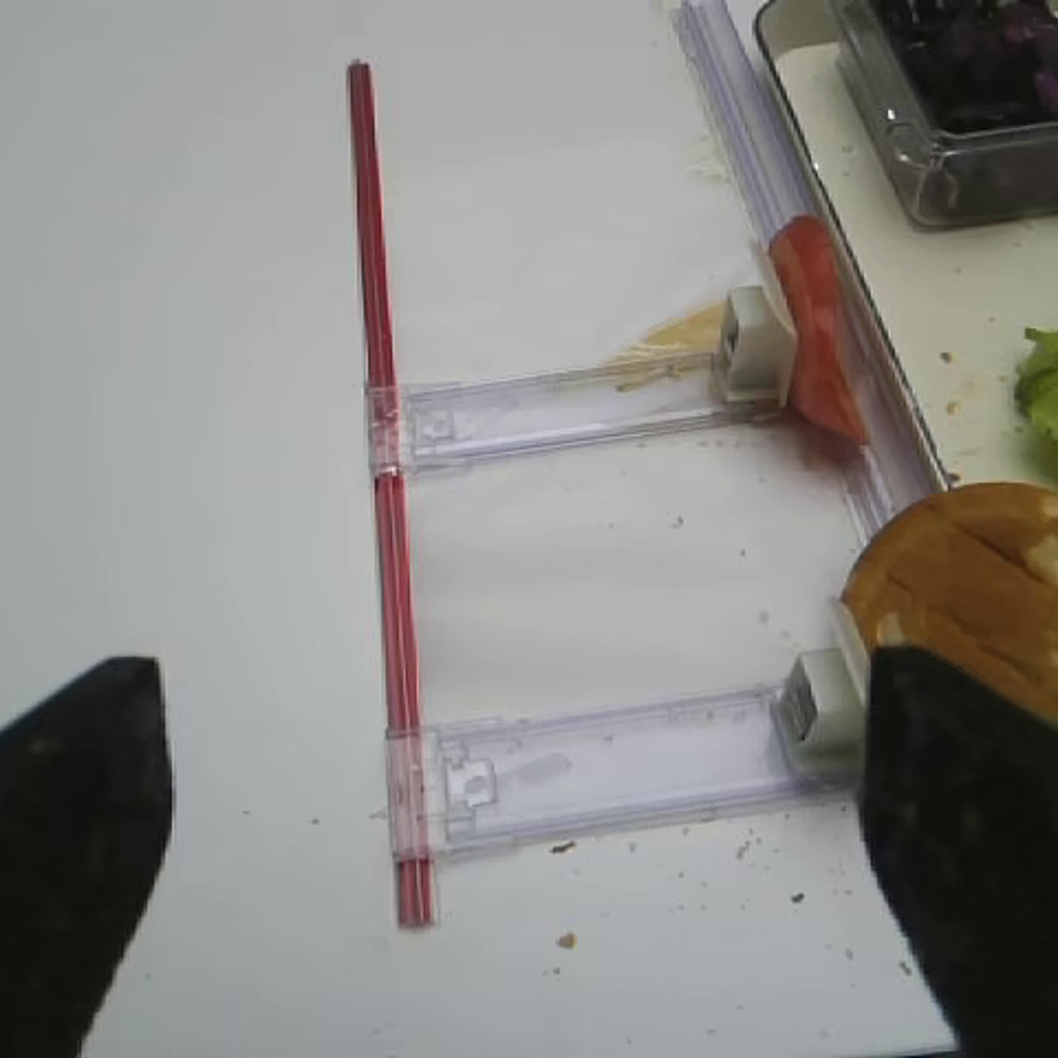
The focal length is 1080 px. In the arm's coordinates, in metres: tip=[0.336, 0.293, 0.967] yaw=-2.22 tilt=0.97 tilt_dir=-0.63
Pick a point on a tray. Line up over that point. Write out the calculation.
Tray: pixel (951, 298)
Where the gripper would land: (536, 999)
Error right in the picture ≈ 0.149 m
Error up in the picture ≈ 0.214 m
Picture right, in the arm's axes = (cos(yaw), sin(yaw)) = (cos(-2.22), sin(-2.22)) = (-0.605, -0.797)
Picture up, in the arm's axes = (-sin(yaw), cos(yaw)) = (0.797, -0.605)
Move = error right × picture right + error up × picture up = 0.149 × (-0.605, -0.797) + 0.214 × (0.797, -0.605) = (0.080, -0.248) m
Goal = tip + move = (0.336, 0.293) + (0.080, -0.248) = (0.416, 0.045) m
Distance to move = √(0.080² + (-0.248)²) = 0.261 m
Lined up before moving (within 0.02 m)? 0.261 ≥ 0.02, so no
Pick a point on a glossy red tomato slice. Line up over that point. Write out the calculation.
Glossy red tomato slice: pixel (803, 254)
Where the gripper would land: (536, 999)
Error right in the picture ≈ 0.089 m
Error up in the picture ≈ 0.201 m
Picture right, in the arm's axes = (cos(yaw), sin(yaw)) = (cos(-2.22), sin(-2.22)) = (-0.605, -0.797)
Picture up, in the arm's axes = (-sin(yaw), cos(yaw)) = (0.797, -0.605)
Move = error right × picture right + error up × picture up = 0.089 × (-0.605, -0.797) + 0.201 × (0.797, -0.605) = (0.106, -0.193) m
Goal = tip + move = (0.336, 0.293) + (0.106, -0.193) = (0.442, 0.100) m
Distance to move = √(0.106² + (-0.193)²) = 0.220 m
Lined up before moving (within 0.02 m)? 0.220 ≥ 0.02, so no
